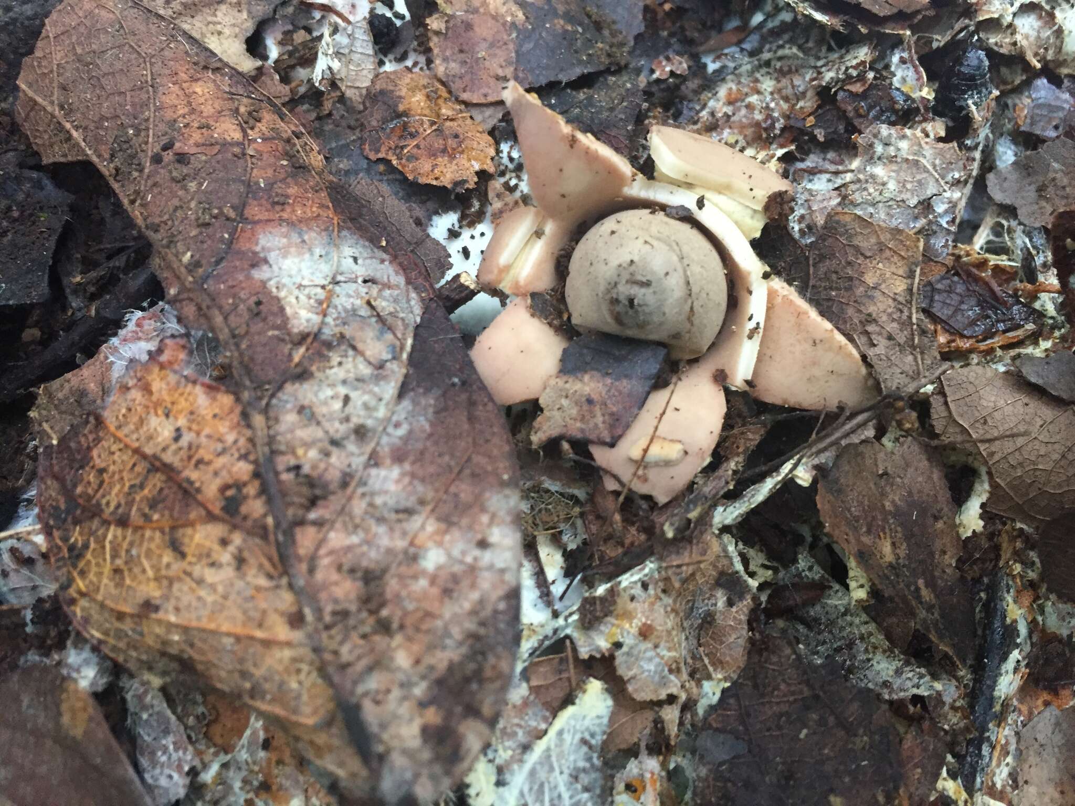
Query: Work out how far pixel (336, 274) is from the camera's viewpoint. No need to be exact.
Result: Roughly 14 cm
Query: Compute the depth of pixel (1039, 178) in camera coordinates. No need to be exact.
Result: Roughly 19 cm
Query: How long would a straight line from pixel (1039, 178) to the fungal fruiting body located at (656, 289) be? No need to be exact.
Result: Roughly 9 cm
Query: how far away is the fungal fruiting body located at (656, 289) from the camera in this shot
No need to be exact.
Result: Roughly 15 cm
